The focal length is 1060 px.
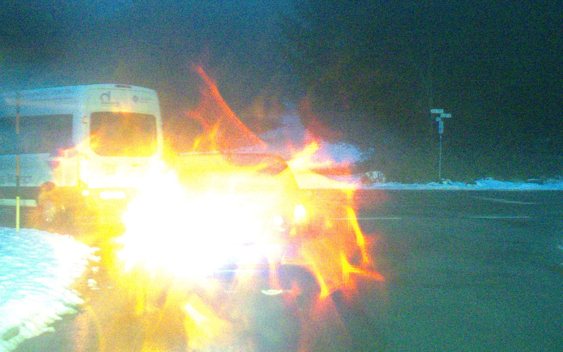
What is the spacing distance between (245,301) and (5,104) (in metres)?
9.32

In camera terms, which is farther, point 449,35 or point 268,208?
point 449,35

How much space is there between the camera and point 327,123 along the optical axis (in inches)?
2197

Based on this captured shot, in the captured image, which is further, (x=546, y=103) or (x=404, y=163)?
(x=546, y=103)

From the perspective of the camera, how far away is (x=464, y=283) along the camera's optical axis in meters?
12.3

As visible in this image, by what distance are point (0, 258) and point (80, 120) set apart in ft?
23.0

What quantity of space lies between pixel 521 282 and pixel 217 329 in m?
4.95

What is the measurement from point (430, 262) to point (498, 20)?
39.1 m

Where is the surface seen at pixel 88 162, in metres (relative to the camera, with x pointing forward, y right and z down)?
(19.22, -3.51, -0.23)

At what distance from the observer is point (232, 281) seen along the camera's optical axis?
9.42 m

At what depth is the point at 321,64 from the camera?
56290 millimetres

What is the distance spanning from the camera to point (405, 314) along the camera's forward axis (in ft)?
33.4

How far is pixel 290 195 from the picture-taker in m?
9.55

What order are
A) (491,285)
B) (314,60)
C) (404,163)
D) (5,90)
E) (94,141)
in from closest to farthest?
1. (491,285)
2. (5,90)
3. (94,141)
4. (404,163)
5. (314,60)

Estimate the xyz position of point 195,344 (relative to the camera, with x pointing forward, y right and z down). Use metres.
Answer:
(8.82, -0.71, 1.39)

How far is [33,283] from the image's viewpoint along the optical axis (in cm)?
1082

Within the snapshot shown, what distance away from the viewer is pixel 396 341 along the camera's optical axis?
28.5 ft

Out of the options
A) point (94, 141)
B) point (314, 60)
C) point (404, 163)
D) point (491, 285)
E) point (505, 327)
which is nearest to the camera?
point (505, 327)

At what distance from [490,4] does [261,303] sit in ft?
141

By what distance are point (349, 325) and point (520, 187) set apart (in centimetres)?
2769

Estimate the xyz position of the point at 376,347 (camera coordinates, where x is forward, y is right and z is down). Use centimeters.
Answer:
(839, 75, 135)

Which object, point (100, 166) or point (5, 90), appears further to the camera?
point (100, 166)

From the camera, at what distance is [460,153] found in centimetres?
4166
